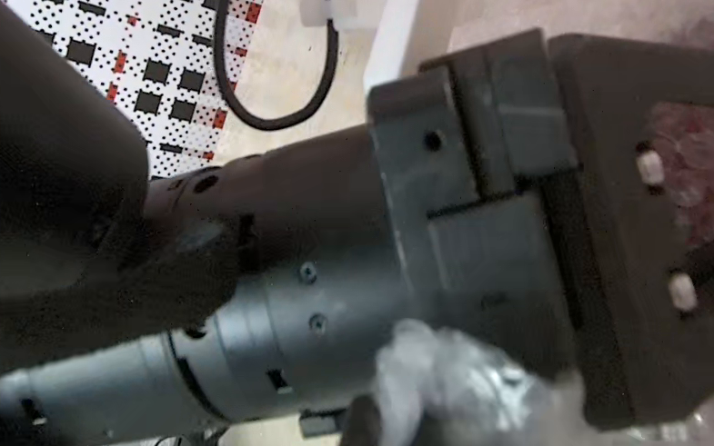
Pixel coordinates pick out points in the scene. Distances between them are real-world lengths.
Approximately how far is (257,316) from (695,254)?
0.284ft

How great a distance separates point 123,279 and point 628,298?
0.083 m

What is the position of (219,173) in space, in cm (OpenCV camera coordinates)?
(-3.0, -1.1, 13.8)

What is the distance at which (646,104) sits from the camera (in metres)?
0.101

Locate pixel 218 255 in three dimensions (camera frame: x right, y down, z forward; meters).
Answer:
(-0.026, 0.005, 0.118)

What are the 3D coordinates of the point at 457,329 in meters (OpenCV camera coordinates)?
(0.016, 0.015, 0.099)

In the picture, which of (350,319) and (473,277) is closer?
(473,277)

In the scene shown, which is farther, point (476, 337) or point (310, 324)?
point (310, 324)

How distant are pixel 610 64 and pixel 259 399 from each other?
3.66 inches

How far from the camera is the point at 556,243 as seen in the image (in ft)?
0.348

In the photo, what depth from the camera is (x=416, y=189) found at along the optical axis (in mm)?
96

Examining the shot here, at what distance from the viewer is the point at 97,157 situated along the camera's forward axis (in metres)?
0.119

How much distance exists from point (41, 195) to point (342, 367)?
62 mm

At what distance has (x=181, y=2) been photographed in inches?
22.40

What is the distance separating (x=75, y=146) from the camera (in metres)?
0.114

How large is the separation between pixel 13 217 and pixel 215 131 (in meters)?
0.550

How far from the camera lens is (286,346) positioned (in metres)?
0.127

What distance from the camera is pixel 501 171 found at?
0.314 feet

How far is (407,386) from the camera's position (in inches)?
3.70

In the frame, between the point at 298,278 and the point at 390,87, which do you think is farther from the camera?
the point at 298,278
